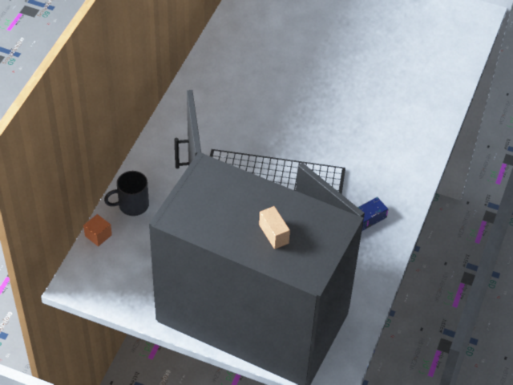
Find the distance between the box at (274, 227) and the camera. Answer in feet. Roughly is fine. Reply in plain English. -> From the lens, the box at (274, 227) is about 8 feet away.
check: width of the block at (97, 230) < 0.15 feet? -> no
